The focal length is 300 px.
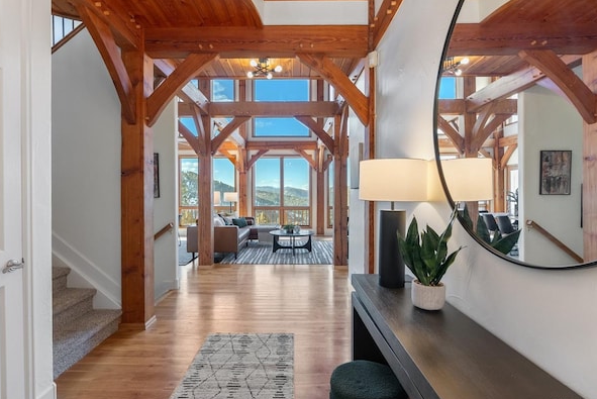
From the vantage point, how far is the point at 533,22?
3.30 ft

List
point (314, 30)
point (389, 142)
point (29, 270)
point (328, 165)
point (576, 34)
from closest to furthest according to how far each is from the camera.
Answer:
point (576, 34), point (29, 270), point (389, 142), point (314, 30), point (328, 165)

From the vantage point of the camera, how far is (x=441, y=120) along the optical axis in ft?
5.31

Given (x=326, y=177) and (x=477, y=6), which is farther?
(x=326, y=177)

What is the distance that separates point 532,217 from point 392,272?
0.82 metres

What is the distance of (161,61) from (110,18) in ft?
4.18

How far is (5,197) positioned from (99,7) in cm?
170

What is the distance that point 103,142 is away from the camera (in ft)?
9.46

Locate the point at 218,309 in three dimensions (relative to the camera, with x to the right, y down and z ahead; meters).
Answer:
(-0.91, 1.25, 3.34)

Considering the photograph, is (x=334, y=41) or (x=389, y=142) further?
(x=334, y=41)

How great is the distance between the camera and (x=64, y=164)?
291cm

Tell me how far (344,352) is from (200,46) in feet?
10.3

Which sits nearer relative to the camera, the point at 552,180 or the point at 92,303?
the point at 552,180

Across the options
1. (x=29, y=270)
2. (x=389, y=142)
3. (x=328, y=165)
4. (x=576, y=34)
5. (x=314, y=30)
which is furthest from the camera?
(x=328, y=165)

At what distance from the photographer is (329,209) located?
34.5ft

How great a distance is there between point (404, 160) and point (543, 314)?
0.95 metres

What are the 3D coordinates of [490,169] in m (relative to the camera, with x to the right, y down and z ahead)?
(0.79, -0.12, 1.24)

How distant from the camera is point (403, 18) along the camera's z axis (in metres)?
2.21

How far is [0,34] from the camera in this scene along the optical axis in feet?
4.91

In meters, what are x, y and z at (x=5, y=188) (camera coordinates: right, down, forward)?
(-1.54, -0.06, 1.52)

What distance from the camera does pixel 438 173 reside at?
64.0 inches

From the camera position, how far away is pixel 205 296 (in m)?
3.77

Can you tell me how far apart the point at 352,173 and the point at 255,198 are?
6.89 meters
